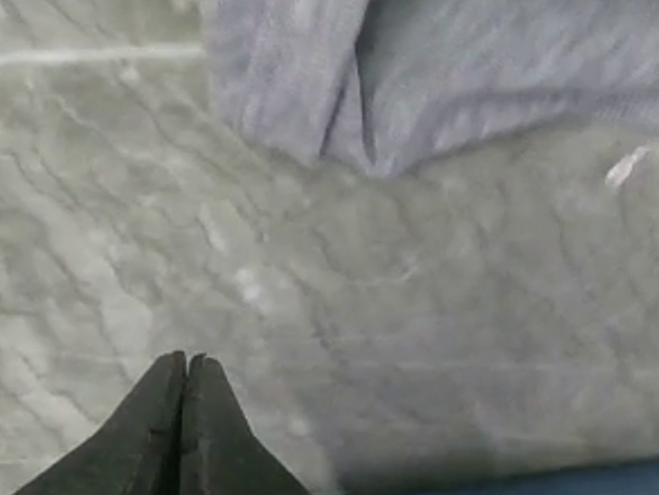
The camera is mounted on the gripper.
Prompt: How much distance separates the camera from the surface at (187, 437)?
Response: Close to 10.4 cm.

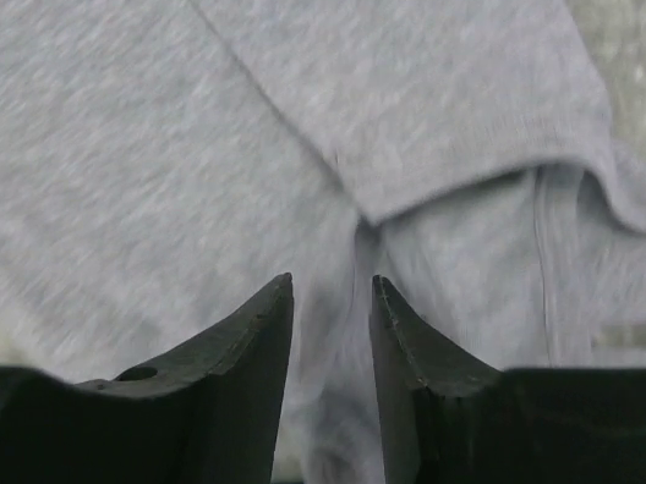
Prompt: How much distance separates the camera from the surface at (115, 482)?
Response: Close to 4.3 cm.

